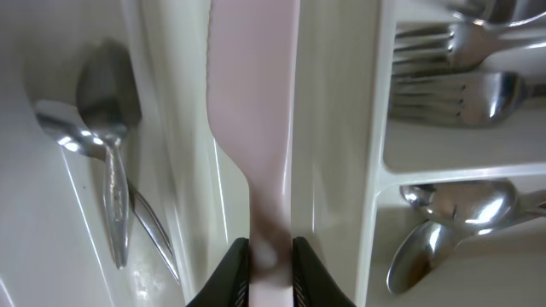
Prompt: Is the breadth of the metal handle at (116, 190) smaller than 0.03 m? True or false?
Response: true

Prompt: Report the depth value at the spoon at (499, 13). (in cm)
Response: Estimated at 13.3 cm.

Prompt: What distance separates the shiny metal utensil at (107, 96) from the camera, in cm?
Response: It's roughly 13.1 cm from the lens.

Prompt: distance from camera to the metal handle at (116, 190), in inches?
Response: 6.1 in or so.

